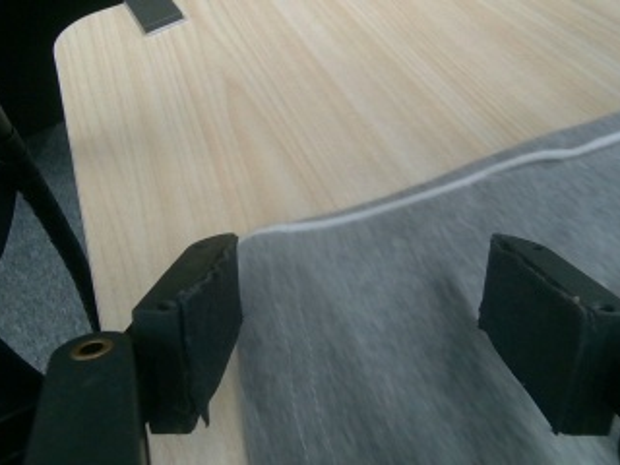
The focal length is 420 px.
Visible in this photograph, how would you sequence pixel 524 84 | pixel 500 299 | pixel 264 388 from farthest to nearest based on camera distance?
pixel 524 84
pixel 264 388
pixel 500 299

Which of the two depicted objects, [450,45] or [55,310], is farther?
[55,310]

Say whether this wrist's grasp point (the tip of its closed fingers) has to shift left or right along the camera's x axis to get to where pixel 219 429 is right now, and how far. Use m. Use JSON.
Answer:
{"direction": "left", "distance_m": 0.035}

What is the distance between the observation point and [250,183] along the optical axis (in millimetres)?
149

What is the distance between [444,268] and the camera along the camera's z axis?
4.85 inches

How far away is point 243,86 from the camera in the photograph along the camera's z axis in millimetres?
177

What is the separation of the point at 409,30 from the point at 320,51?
4.1 centimetres

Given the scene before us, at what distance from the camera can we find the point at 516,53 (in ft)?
0.555

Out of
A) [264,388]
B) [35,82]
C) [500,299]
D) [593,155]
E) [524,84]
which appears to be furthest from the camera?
[35,82]

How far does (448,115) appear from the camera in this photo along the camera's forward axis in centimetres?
15.5

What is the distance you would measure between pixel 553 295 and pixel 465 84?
11.6cm

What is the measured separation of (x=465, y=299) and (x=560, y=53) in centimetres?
11.8

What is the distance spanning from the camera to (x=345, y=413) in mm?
106

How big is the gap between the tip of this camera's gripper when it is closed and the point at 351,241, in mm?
20

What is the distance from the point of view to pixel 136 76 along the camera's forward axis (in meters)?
0.188

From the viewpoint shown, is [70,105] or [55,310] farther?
[55,310]

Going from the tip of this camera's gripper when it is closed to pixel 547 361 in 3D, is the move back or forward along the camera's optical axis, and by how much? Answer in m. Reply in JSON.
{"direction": "back", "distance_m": 0.040}

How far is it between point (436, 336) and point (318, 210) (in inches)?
2.13

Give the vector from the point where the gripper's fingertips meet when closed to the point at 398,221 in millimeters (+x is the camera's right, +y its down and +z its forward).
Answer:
(16, -10, 21)

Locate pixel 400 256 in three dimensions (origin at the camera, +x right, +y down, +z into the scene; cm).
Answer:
(2.7, 0.7, 12.7)

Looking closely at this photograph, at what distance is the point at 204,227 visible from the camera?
14.1 cm

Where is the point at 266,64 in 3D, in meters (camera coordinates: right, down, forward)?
(-0.019, -0.072, 0.182)

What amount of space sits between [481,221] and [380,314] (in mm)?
45

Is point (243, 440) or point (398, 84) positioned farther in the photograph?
point (398, 84)

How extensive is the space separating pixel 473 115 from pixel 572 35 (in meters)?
0.064

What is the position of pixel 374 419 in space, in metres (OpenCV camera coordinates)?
(0.016, 0.047, 0.105)

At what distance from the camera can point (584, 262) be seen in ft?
0.391
